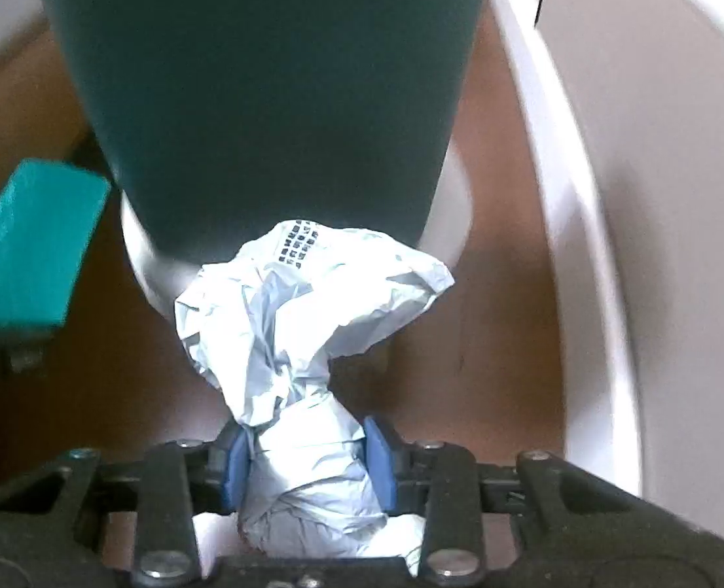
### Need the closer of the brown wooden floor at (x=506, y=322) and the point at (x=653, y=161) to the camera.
the point at (x=653, y=161)

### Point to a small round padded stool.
not in this picture

